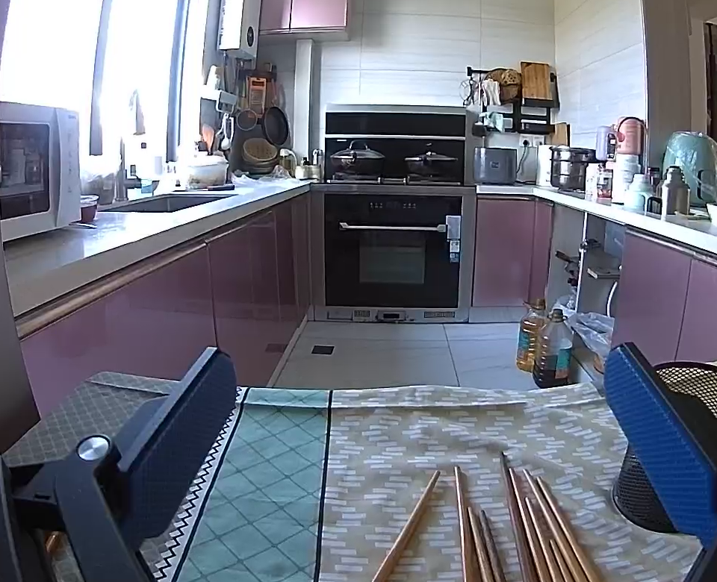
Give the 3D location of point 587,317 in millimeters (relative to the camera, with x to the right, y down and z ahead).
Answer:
(914, 130, 1696)

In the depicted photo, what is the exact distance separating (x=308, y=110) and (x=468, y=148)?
3.414ft

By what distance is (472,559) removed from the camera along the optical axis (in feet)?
0.795

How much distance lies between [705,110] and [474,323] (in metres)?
2.414

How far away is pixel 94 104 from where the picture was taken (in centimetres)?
144.6

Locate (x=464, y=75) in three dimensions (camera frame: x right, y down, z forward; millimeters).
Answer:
(664, -1369, 2648)

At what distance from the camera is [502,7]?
8.152ft

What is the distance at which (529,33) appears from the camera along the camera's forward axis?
2.523 meters

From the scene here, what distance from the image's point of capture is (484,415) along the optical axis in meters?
0.401

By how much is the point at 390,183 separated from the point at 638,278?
4.777 feet

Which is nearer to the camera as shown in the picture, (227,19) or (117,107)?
(117,107)

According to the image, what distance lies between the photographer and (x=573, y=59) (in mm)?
2263

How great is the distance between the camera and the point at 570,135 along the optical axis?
2435 millimetres

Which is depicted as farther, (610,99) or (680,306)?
(610,99)

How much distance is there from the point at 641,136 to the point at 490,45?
1437 millimetres

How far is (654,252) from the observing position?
1.132 m

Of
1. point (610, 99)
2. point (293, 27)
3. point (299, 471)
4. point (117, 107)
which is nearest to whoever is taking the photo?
point (299, 471)
